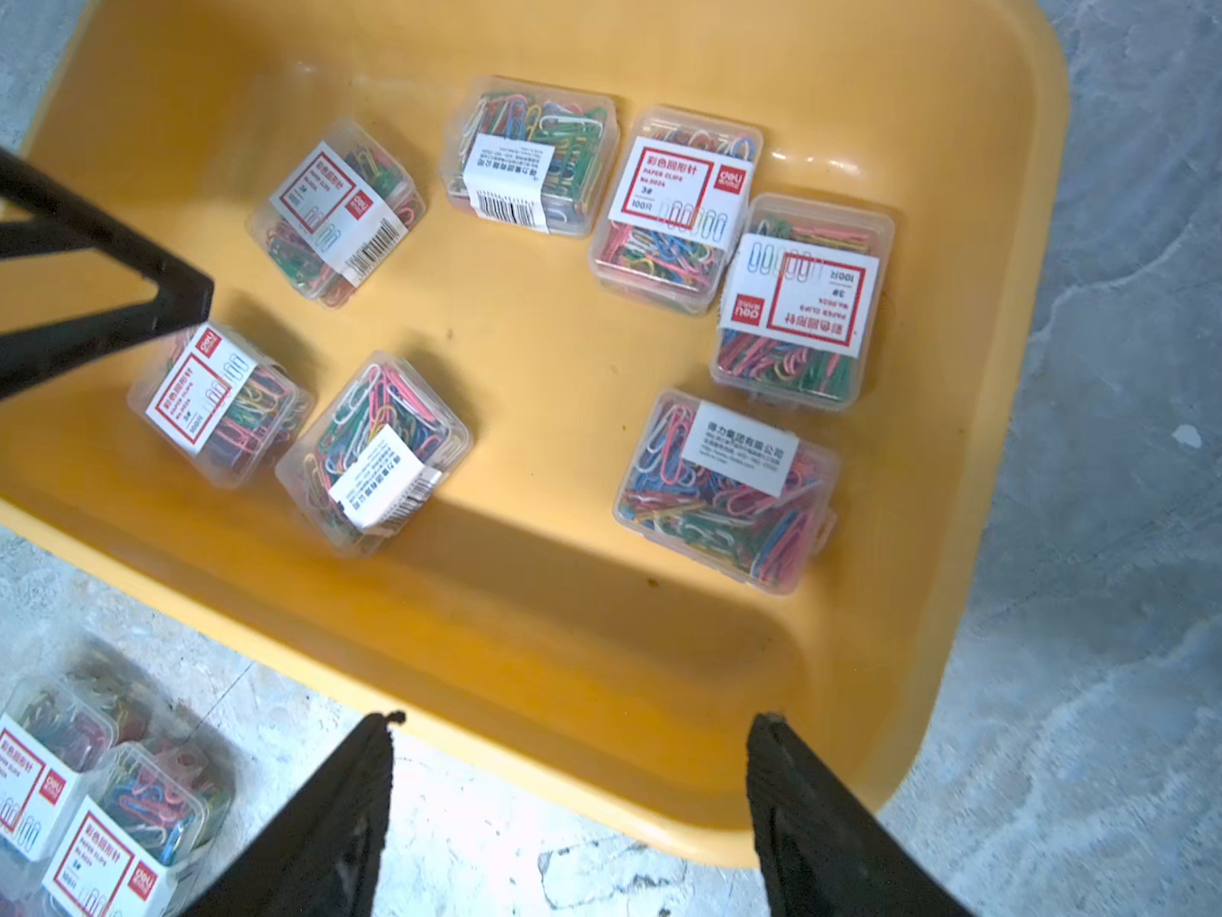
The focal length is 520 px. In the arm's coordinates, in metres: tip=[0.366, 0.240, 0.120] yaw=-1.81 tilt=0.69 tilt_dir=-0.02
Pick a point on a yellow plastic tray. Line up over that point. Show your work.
Yellow plastic tray: at (586, 663)
Where the gripper would land: (613, 654)
Gap right in the image ~ -0.010 m
Gap up in the image ~ -0.004 m
Image right, in the arm's axes = (cos(yaw), sin(yaw)) = (cos(-1.81), sin(-1.81)) = (-0.237, -0.972)
Image up, in the arm's axes = (-sin(yaw), cos(yaw)) = (0.972, -0.237)
Move = gap right * image right + gap up * image up = -0.010 * (-0.237, -0.972) + (-0.004) * (0.972, -0.237) = (-0.002, 0.011) m
Target = tip + move = (0.366, 0.240) + (-0.002, 0.011) = (0.364, 0.251) m
Length of the move = sqrt((-0.002)**2 + 0.011**2) = 0.011 m
Lined up already (within 0.02 m)? 0.011 < 0.02, so yes
